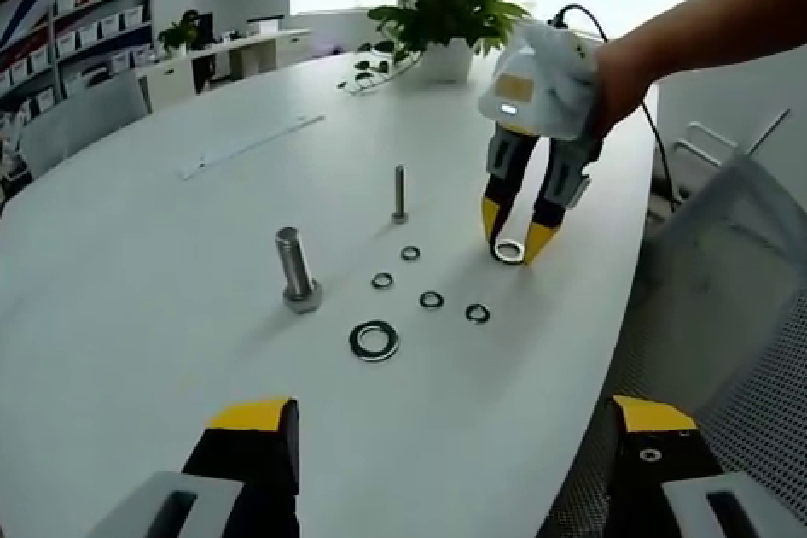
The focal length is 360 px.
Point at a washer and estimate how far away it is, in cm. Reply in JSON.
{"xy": [365, 354], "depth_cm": 23.9}
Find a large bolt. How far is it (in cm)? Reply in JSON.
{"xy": [302, 294], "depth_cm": 25.6}
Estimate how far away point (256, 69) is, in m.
2.573
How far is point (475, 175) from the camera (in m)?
0.464
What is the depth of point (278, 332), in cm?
24.7
